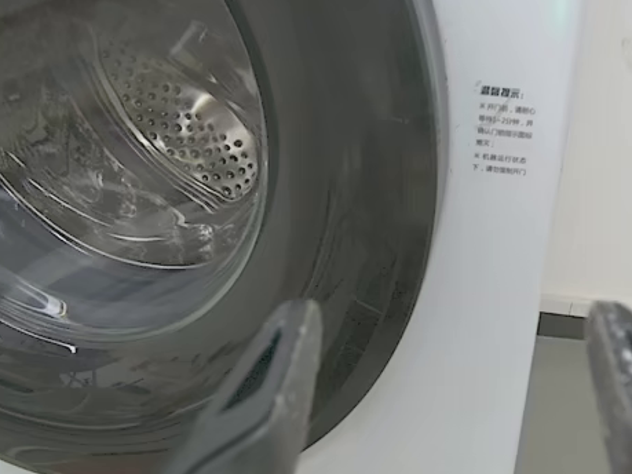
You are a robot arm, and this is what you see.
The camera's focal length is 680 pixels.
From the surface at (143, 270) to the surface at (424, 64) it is 0.29 metres.
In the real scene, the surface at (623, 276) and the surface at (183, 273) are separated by 0.73 metres, point to point.
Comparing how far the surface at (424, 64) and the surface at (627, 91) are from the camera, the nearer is the surface at (424, 64).
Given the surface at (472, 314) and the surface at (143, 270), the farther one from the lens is the surface at (143, 270).
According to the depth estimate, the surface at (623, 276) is 0.97 metres from the camera.
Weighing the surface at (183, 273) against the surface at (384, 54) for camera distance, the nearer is the surface at (384, 54).
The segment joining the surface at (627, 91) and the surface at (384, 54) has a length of 0.69 metres.
